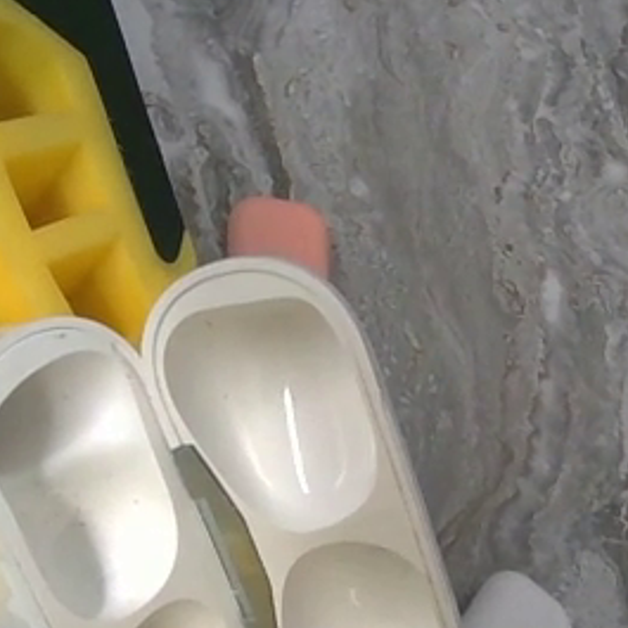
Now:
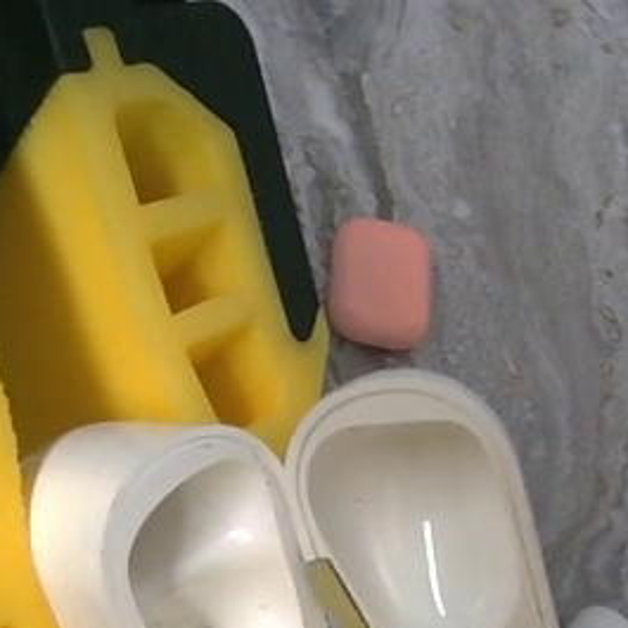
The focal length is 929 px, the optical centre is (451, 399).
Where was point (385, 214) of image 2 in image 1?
[281, 193]
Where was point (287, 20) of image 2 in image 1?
[175, 1]
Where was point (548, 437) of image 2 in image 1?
[453, 409]
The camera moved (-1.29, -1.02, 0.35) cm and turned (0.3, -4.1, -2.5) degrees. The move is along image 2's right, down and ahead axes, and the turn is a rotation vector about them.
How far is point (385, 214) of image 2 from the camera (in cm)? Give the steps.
In image 1: (281, 193)
Lens distortion: small
With the camera's turn undone = (281, 193) rotated by (-0.3, 4.1, 2.5) degrees = (358, 194)
Disparity in x = 358 - 385 = -27 px
Pixels from centre = 358 - 451 = -93 px
Depth = (focal length · move right - pixels from centre · move ahead) / disparity = (929 · (-1.29) - (-93) · 0.35) / (-27) = (-1198.41 - (-32.55)) / (-27) = -1165.86 / (-27) = 43.2 cm
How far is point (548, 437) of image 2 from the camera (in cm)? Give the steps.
In image 1: (453, 409)
Lens distortion: small
With the camera's turn undone = (453, 409) rotated by (-0.3, 4.1, 2.5) degrees = (519, 415)
Disparity in x = 519 - 548 = -29 px
Pixels from centre = 519 - 451 = 68 px
Depth = (focal length · move right - pixels from centre · move ahead) / disparity = (929 · (-1.29) - 68 · 0.35) / (-29) = (-1198.41 - 23.8) / (-29) = -1222.21 / (-29) = 42.1 cm
